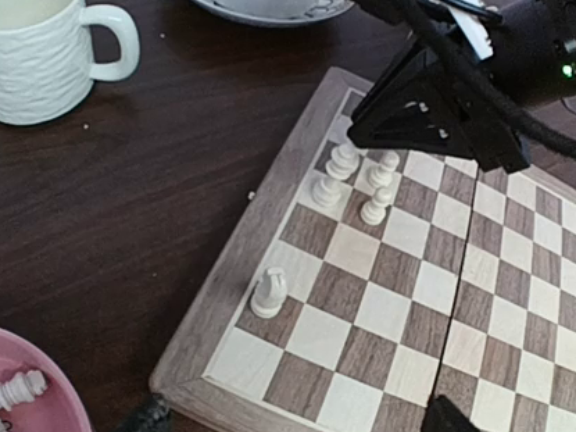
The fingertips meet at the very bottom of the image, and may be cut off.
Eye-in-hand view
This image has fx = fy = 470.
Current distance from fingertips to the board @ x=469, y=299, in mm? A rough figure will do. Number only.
222
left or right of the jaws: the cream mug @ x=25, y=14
left
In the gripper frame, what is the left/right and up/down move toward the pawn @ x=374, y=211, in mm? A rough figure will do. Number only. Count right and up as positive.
(48, -54)
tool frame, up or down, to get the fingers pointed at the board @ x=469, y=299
down
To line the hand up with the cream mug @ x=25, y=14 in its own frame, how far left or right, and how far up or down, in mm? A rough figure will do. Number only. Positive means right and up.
(-213, 75)
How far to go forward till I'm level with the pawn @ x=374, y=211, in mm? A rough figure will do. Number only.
197
